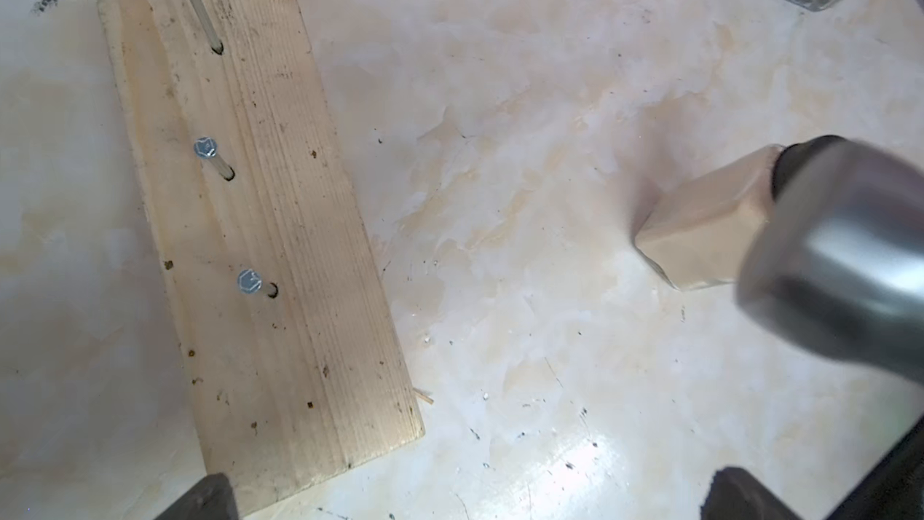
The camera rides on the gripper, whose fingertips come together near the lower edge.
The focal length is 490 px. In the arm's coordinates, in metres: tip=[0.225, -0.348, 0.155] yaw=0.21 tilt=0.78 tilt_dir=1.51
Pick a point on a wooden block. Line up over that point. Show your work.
Wooden block: pixel (298, 384)
Going straight down, the gripper lands at: (399, 438)
Offset right in the image ≈ -0.040 m
Offset up in the image ≈ 0.019 m
Image right, in the arm's axes = (cos(yaw), sin(yaw)) = (cos(0.21), sin(0.21)) = (0.978, 0.208)
Image up, in the arm's axes = (-sin(yaw), cos(yaw)) = (-0.208, 0.978)
Move = offset right × image right + offset up × image up = -0.040 × (0.978, 0.208) + 0.019 × (-0.208, 0.978) = (-0.043, 0.010) m
Target = tip + move = (0.225, -0.348) + (-0.043, 0.010) = (0.182, -0.338) m
Distance to move = √((-0.043)² + 0.010²) = 0.044 m
Lined up to begin with (within 0.02 m)? 0.044 ≥ 0.02, so no
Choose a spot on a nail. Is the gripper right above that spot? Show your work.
Nail: pixel (215, 44)
Going straight down, the gripper lands at: (399, 438)
Offset right in the image ≈ -0.084 m
Offset up in the image ≈ 0.149 m
Image right, in the arm's axes = (cos(yaw), sin(yaw)) = (cos(0.21), sin(0.21)) = (0.978, 0.208)
Image up, in the arm's axes = (-sin(yaw), cos(yaw)) = (-0.208, 0.978)
Move = offset right × image right + offset up × image up = -0.084 × (0.978, 0.208) + 0.149 × (-0.208, 0.978) = (-0.113, 0.128) m
Target = tip + move = (0.225, -0.348) + (-0.113, 0.128) = (0.112, -0.220) m
Distance to move = √((-0.113)² + 0.128²) = 0.171 m
Lined up (within 0.02 m)? 0.171 ≥ 0.02, so no
